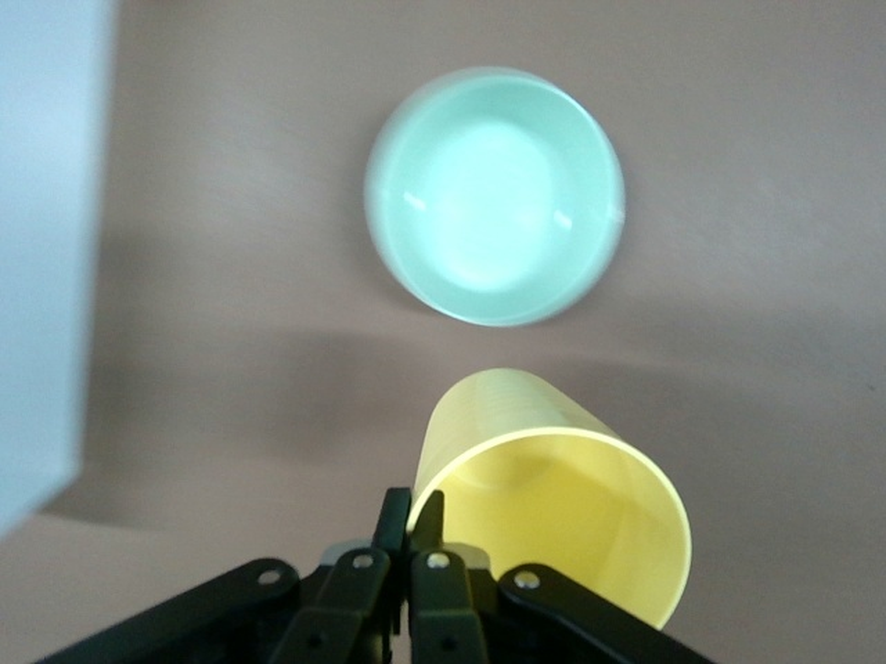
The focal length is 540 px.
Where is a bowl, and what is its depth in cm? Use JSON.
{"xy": [496, 195], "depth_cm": 30.4}
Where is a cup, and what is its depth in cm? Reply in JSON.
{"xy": [554, 504], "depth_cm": 20.6}
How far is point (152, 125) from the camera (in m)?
0.30
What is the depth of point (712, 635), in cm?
35.7
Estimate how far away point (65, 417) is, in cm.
32.0
